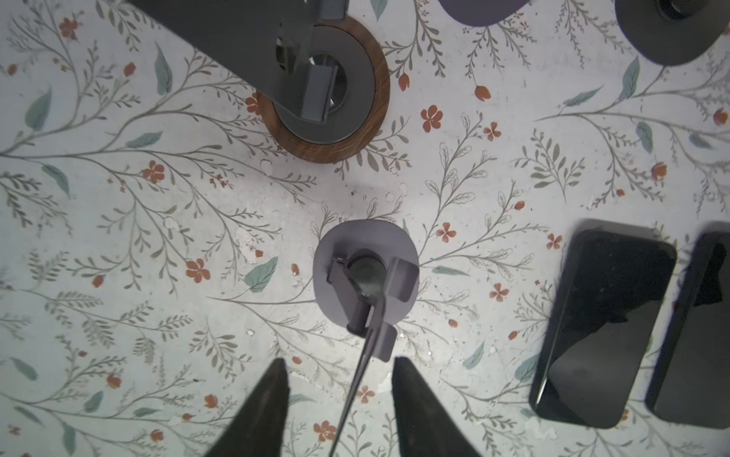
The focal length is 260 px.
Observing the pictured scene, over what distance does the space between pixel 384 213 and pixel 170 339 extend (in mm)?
195

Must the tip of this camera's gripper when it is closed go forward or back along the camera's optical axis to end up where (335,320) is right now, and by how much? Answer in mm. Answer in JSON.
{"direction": "forward", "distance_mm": 110}

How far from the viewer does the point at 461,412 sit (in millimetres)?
213

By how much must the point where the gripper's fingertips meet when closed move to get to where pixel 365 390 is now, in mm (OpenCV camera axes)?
(19, 76, 117)

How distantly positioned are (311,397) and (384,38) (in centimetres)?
26.4

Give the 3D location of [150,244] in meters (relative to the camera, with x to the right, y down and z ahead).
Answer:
(-0.149, 0.013, 0.198)

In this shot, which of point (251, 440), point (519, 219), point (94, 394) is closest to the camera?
point (251, 440)

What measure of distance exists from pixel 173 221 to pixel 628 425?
1.317ft

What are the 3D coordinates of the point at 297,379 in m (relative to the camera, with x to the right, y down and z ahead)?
(-0.038, 0.118, 0.210)

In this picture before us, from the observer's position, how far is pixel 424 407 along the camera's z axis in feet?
0.218

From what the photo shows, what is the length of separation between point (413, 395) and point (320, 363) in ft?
0.508

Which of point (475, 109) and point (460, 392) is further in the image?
point (460, 392)

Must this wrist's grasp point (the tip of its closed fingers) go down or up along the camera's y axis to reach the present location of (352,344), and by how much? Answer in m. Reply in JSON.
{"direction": "down", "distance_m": 0.038}

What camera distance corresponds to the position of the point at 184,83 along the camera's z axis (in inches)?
7.23

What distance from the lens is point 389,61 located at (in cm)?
18.1

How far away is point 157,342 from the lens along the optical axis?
207 mm

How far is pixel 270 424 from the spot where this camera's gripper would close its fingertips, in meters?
0.030

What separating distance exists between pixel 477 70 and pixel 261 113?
15.6cm

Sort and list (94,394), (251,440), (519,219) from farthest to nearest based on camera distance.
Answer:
(94,394), (519,219), (251,440)

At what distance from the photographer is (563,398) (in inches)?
8.03

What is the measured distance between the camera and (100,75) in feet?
0.602

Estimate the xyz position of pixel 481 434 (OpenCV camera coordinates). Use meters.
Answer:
(0.117, 0.164, 0.215)

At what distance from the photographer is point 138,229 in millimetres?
197

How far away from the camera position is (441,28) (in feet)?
0.585

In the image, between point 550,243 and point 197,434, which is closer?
point 550,243

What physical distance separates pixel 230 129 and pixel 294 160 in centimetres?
5.0
